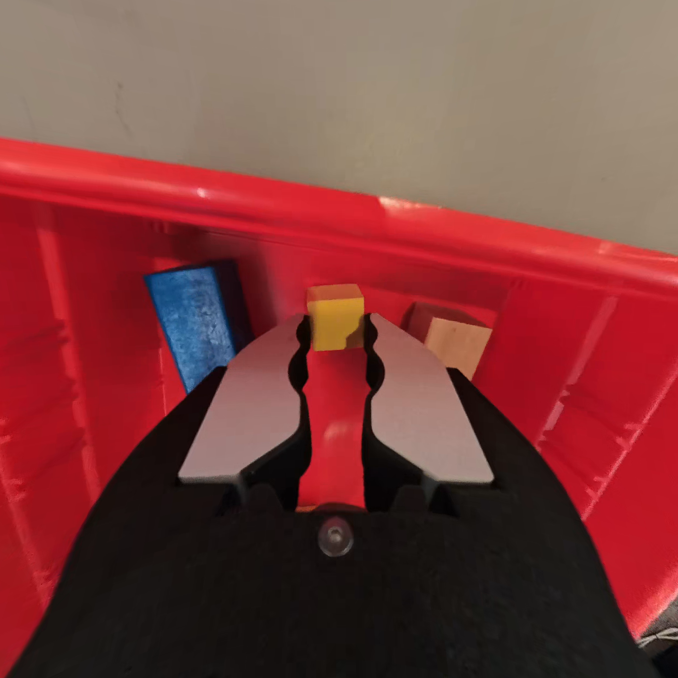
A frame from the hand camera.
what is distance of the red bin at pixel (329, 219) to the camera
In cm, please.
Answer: About 4.6 cm from the camera.
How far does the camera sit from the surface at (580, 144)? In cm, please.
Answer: Roughly 13.2 cm.
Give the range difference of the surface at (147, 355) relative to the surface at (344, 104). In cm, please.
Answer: The surface at (147, 355) is 2.2 cm farther back.
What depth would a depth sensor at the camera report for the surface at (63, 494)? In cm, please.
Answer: Maybe 11.1 cm.
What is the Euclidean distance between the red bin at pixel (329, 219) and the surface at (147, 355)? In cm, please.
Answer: approx 14.2 cm
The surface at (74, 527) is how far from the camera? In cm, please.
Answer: That's 11.9 cm.
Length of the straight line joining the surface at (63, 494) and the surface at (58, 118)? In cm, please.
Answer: roughly 15.5 cm
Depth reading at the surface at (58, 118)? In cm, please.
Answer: Maybe 12.1 cm.
